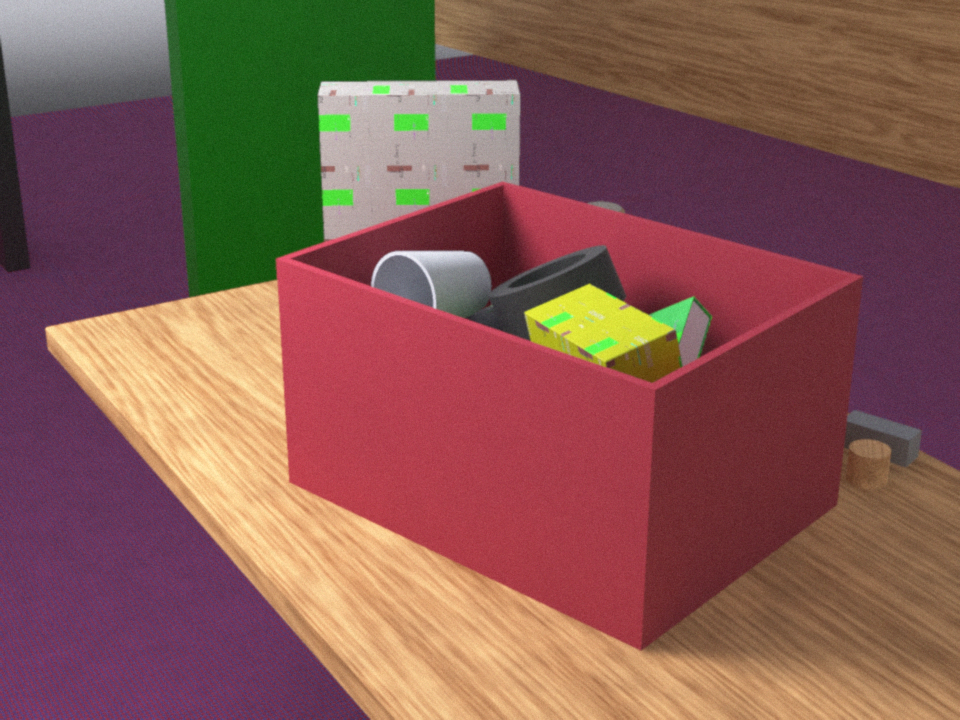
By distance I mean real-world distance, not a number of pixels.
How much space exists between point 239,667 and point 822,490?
137.5 centimetres

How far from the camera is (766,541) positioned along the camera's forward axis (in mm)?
1251

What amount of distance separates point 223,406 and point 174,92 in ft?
5.161

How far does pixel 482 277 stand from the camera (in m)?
1.345

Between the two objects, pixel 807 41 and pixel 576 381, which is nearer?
pixel 576 381

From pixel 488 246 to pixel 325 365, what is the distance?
27.5cm

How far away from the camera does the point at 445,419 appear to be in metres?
1.205

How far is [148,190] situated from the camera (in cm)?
476.1

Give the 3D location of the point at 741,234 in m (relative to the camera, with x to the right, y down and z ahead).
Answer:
(0.768, -0.369, 4.379)

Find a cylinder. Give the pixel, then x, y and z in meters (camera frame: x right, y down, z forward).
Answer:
(868, 464), at (0.354, 0.095, 1.358)

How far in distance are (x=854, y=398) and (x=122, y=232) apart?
220.8cm

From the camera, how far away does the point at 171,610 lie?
2582 millimetres

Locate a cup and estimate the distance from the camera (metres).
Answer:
(445, 274), 1.305 metres

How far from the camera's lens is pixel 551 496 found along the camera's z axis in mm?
1150

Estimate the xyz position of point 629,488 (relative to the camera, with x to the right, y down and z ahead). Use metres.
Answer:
(0.110, 0.094, 1.092)

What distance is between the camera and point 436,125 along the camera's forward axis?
1495 millimetres

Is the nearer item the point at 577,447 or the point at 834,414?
the point at 577,447

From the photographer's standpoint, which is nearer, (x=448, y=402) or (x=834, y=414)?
(x=448, y=402)

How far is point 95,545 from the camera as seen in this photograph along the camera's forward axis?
9.117 feet
